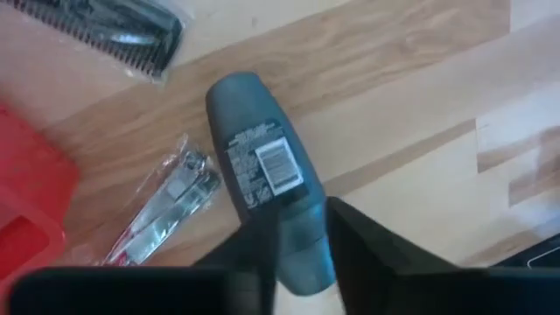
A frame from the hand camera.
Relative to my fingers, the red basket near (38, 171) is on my left.
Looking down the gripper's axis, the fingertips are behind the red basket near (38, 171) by 0.9 cm.
